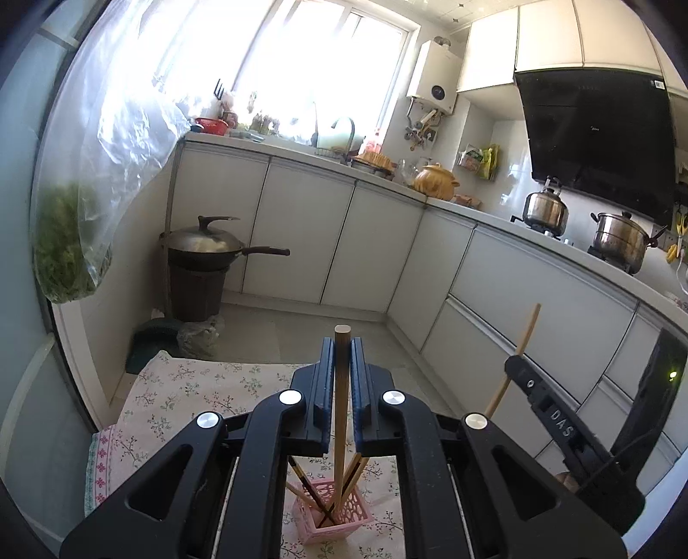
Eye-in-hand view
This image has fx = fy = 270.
farther one between the spot at pixel (137, 135) and the spot at pixel (266, 230): The spot at pixel (266, 230)
3D distance between the spot at pixel (317, 117) and the spot at pixel (249, 95): 0.49 m
the spot at pixel (317, 117) z-depth: 1.52 m
range the spot at pixel (137, 135) to the spot at pixel (323, 327): 1.24 m
